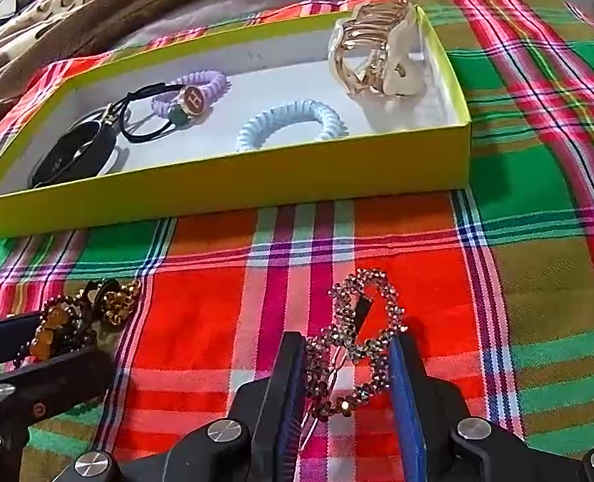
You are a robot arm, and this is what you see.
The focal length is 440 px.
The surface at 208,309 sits 165 mm from the camera.
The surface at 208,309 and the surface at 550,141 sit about 174 mm from each other.
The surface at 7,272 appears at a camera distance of 208 mm.
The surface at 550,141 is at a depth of 184 mm.
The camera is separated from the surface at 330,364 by 125 mm.
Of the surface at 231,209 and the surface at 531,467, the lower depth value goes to the surface at 531,467.
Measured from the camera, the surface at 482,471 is 64 mm away.
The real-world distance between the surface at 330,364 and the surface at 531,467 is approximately 70 mm.
